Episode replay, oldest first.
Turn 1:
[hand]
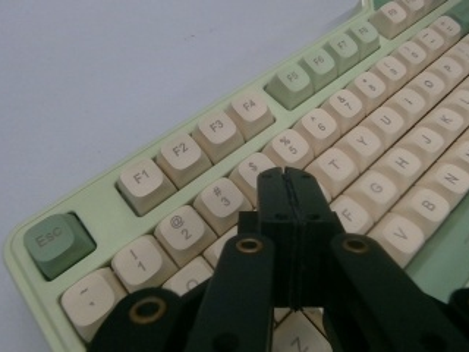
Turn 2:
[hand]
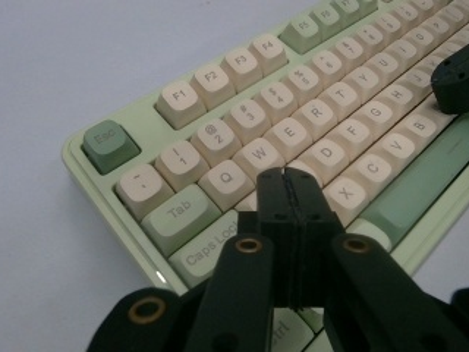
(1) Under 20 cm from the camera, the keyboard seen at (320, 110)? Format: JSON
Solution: {"answer": true}
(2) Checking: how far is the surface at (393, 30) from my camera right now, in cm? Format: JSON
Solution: {"answer_cm": 18.4}
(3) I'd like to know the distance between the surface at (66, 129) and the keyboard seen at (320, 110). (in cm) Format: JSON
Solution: {"answer_cm": 14.4}
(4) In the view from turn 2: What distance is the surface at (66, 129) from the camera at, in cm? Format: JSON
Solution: {"answer_cm": 18.9}
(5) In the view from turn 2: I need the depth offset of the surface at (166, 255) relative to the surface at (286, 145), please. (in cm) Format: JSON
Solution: {"answer_cm": -2.0}
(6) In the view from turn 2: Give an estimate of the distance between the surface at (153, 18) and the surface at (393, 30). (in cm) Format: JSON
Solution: {"answer_cm": 17.2}
